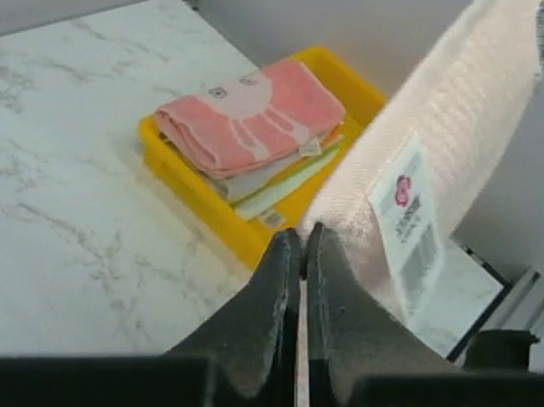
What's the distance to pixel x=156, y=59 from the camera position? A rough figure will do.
roughly 949 mm

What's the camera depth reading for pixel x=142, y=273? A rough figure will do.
roughly 714 mm

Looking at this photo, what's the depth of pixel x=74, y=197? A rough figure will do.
roughly 749 mm

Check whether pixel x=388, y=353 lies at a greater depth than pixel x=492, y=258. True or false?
false

